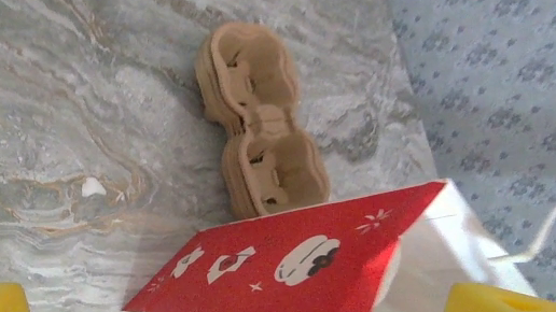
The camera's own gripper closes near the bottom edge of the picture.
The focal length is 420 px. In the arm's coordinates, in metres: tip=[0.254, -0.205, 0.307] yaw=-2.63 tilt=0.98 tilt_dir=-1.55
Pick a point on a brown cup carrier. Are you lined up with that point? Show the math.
Brown cup carrier: pixel (273, 169)
Spot straight below the gripper: (16, 310)
Gap right in the picture ≈ 0.230 m
Gap up in the picture ≈ 0.147 m
Picture right, in the arm's axes = (cos(yaw), sin(yaw)) = (cos(-2.63), sin(-2.63)) = (-0.872, -0.490)
Picture up, in the arm's axes = (-sin(yaw), cos(yaw)) = (0.490, -0.872)
Move = gap right × picture right + gap up × picture up = 0.230 × (-0.872, -0.490) + 0.147 × (0.490, -0.872) = (-0.129, -0.241) m
Target = tip + move = (0.254, -0.205) + (-0.129, -0.241) = (0.125, -0.446) m
Distance to move = √((-0.129)² + (-0.241)²) = 0.273 m
Lined up (within 0.02 m)? 0.273 ≥ 0.02, so no
